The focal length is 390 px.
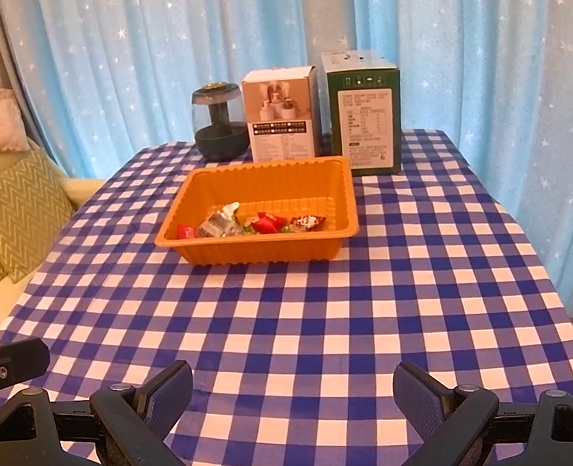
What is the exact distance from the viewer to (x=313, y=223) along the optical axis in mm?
600

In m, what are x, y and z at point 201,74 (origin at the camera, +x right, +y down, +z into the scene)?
(-0.253, -0.476, 1.113)

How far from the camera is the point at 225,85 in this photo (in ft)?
2.740

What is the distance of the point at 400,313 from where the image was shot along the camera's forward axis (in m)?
0.453

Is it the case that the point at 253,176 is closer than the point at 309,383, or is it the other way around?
the point at 309,383

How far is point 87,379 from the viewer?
0.416 m

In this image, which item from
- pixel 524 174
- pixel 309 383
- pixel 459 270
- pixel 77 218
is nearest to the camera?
pixel 309 383

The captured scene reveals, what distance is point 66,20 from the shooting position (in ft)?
3.783

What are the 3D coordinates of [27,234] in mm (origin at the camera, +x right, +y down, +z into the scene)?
(-931, -17, 1224)

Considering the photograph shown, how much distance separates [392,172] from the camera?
2.413ft

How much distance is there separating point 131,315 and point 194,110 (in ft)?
1.704

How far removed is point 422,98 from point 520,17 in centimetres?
33.5

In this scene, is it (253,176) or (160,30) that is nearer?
(253,176)

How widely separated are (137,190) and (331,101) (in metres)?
0.445

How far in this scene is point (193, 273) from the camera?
0.564 meters

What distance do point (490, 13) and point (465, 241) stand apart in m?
0.635

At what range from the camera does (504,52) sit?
792mm

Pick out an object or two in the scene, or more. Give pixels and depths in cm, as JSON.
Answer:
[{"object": "orange tray", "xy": [259, 250], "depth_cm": 54.2}]
